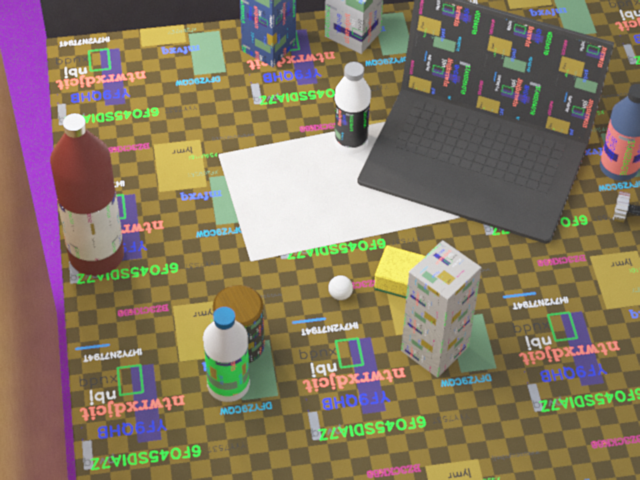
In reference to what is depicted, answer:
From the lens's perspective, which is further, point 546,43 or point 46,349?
point 46,349

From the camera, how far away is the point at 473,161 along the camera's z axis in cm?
258.0

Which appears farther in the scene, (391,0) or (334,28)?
(391,0)

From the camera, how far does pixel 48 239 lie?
354.5 centimetres

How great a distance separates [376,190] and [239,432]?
1.630 feet

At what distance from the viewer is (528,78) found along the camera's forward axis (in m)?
2.568

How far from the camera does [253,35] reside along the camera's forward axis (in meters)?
2.689

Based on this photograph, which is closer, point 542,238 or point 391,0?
point 542,238

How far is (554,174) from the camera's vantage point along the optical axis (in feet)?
8.416

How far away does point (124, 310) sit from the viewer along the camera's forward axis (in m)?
2.408

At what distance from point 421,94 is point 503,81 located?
0.500 ft

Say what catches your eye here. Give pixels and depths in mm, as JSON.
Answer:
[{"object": "laptop", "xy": [490, 117], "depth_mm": 2639}, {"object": "ball", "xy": [340, 287], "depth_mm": 2397}]

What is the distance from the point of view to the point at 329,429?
2285 millimetres

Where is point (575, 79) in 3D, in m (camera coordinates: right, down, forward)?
(0.413, -0.259, 2.536)

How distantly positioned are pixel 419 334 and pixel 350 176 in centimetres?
37.9

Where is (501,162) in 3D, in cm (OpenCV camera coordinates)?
(29.8, -12.7, 257.8)

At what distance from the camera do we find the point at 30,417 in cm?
252.9

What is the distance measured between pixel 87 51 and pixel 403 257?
2.341 feet
